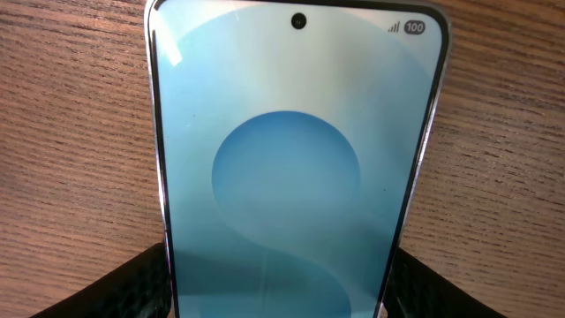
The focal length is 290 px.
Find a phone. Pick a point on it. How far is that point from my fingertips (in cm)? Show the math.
Where the fingertips would meet: at (280, 261), depth ≈ 9.5 cm
Phone: at (297, 82), depth ≈ 6.9 cm
Forward = object depth − fingertip depth = 6.9 − 9.5 = -2.6 cm
Right of the fingertips ≈ 0.4 cm
Down from the fingertips ≈ -5.2 cm
Straight-line distance = √(forward² + right² + down²) = √((-2.6)² + 0.4² + (-5.2)²) = 5.8 cm
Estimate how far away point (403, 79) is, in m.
0.068
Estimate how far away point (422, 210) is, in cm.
9.1
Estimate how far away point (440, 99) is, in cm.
7.9
